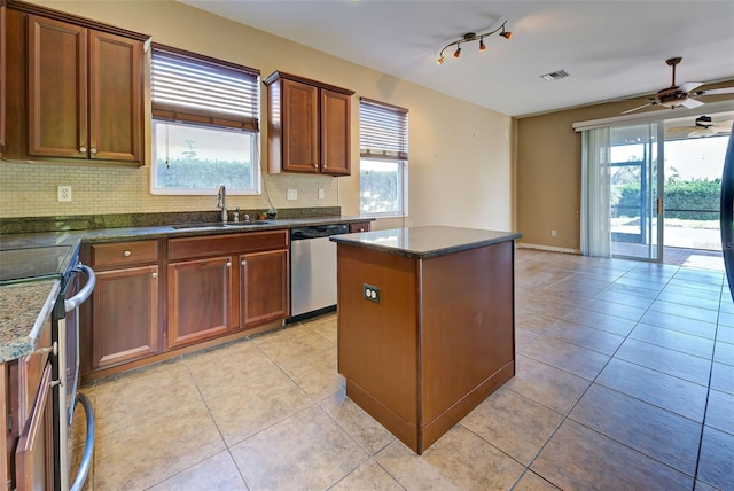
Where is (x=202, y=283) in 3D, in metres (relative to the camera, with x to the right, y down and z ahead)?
(-1.24, 0.29, 2.58)

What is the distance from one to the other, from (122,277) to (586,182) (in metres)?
7.12

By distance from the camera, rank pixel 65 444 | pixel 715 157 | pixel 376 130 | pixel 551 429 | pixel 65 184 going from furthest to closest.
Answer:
pixel 715 157, pixel 376 130, pixel 65 184, pixel 551 429, pixel 65 444

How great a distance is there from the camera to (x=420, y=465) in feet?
5.05

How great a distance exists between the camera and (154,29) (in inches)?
110

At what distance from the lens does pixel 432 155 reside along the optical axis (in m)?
5.37

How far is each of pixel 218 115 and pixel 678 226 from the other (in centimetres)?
910

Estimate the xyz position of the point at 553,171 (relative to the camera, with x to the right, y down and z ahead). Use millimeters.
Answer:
(3739, -1484, 6891)

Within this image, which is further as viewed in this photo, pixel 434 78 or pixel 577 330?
pixel 434 78

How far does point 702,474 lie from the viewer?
1454 mm

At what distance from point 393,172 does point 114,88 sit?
3.34m

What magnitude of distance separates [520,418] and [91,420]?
2.23 metres

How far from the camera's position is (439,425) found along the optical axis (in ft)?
5.62

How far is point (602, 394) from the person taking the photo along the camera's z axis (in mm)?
2053

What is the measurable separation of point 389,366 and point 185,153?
8.56 feet

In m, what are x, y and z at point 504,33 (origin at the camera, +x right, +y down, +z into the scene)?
(1.37, -2.11, 3.43)

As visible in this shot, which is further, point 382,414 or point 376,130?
point 376,130

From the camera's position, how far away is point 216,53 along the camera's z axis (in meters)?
3.12

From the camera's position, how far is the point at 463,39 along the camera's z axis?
3.66m

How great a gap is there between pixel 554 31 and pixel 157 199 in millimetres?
4189

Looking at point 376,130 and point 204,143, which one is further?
point 376,130

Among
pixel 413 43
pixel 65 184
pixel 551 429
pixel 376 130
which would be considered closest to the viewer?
pixel 551 429

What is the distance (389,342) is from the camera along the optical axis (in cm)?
174
